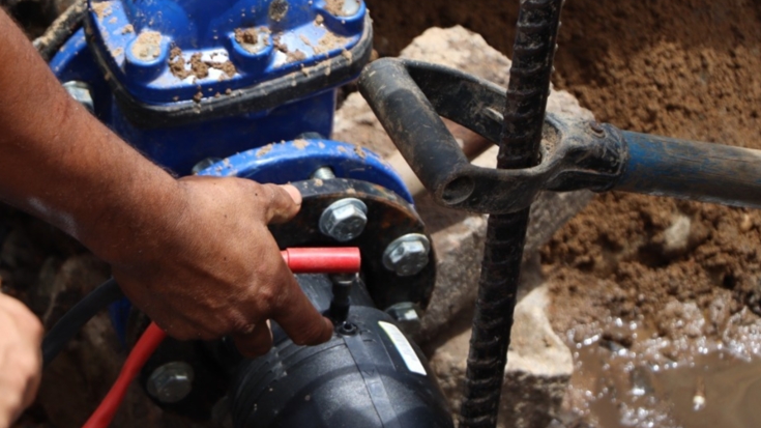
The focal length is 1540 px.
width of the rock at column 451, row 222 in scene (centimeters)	22.5
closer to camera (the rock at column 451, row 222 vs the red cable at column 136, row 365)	red cable
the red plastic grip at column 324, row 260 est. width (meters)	0.017
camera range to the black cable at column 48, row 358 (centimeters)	101.1
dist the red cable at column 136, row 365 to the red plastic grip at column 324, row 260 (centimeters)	14.8
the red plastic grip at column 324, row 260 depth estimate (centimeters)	100.3
